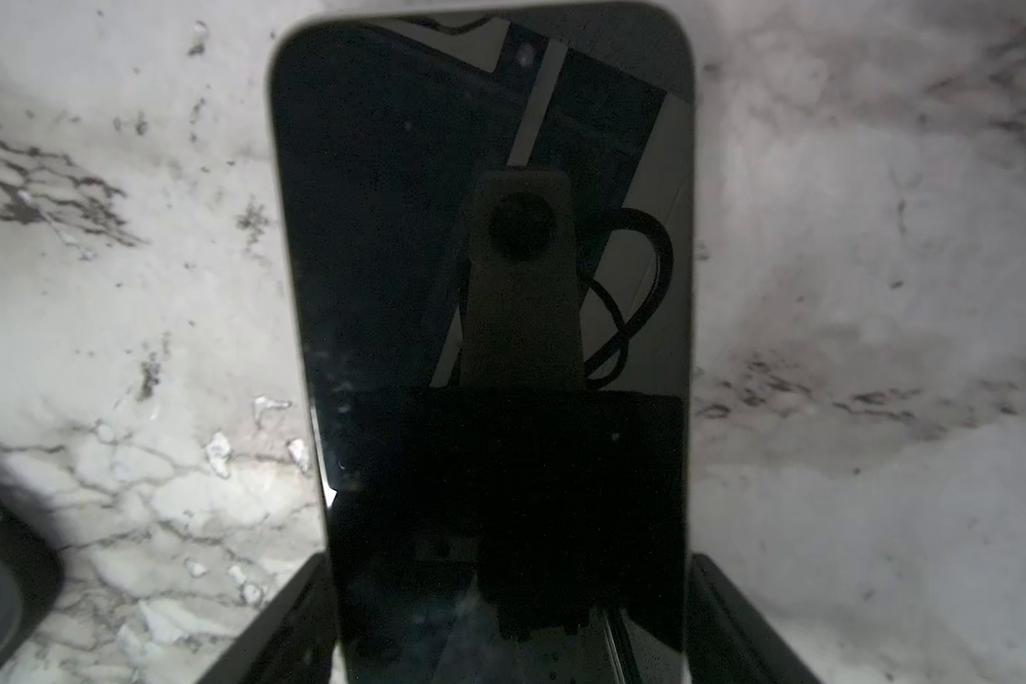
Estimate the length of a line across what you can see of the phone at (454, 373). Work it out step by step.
Real size ≈ 7.2 cm
Edge pixels: (305, 373), (689, 373)
Apparent size = 689 − 305 = 384 px
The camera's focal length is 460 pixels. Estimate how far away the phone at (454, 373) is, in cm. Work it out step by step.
Depth = focal length × real size ÷ apparent size = 460 × 7.2 ÷ 384 = 8.6 cm
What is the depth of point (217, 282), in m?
0.095
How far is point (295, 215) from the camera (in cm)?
8.3
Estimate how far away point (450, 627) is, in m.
0.090
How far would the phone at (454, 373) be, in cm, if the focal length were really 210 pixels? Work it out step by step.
Depth = focal length × real size ÷ apparent size = 210 × 7.2 ÷ 384 = 3.9 cm
